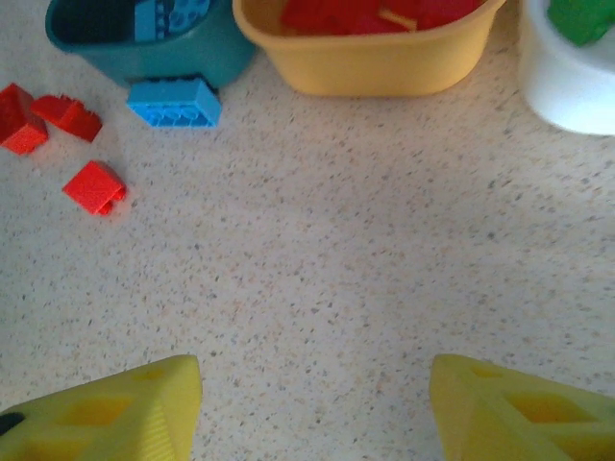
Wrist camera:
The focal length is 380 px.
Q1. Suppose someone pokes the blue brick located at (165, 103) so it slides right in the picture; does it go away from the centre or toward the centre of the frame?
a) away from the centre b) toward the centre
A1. b

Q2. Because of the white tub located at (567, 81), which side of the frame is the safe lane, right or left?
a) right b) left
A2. b

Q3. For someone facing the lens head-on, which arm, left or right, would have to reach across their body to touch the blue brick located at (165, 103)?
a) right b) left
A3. b

